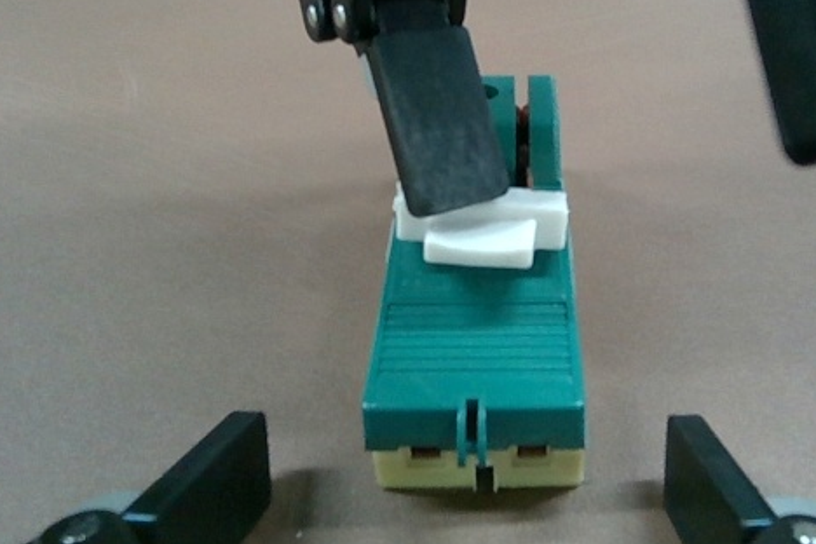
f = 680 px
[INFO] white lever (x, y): 483,229
